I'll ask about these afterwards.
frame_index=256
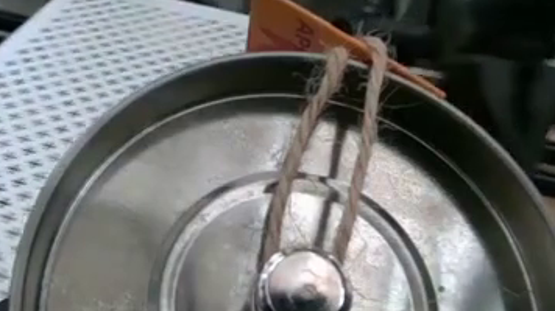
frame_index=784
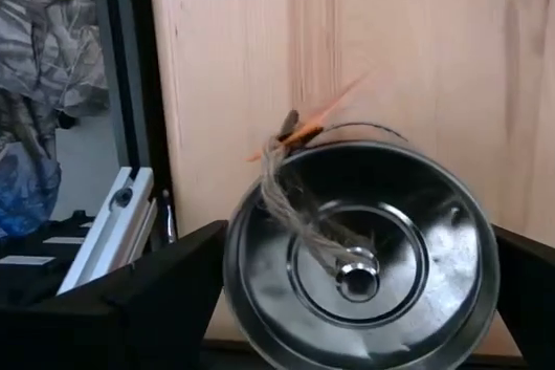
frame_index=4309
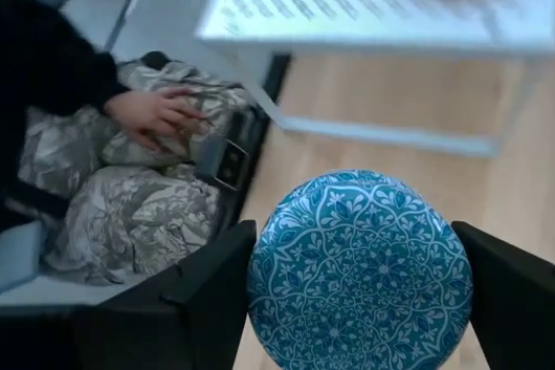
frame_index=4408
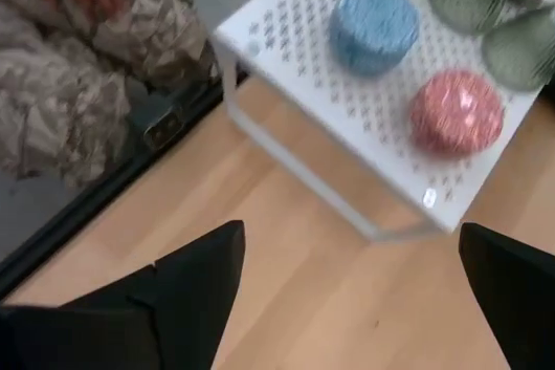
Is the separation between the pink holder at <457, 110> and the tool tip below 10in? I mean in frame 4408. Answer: Yep.
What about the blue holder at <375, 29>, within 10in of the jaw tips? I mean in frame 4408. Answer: Yep.
